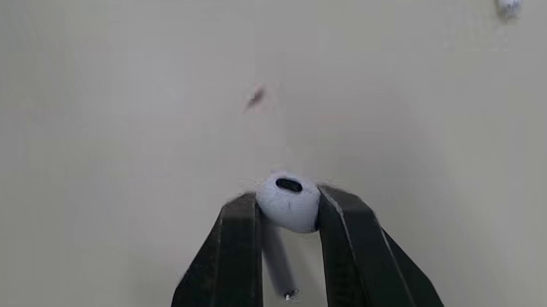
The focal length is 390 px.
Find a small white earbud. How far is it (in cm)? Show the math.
Pixel: (288, 198)
Opposite edges: (258, 190), (317, 211)
Span in pixels = sqrt((317 - 258)^2 + (211 - 190)^2) = 63 px
Physical span: about 1.5 cm
Depth = focal length * physical span / span in pixels = 390 * 1.5 / 63 = 9.3 cm
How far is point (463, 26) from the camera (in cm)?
13.3
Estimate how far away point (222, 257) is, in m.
0.069
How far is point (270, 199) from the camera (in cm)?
9.0
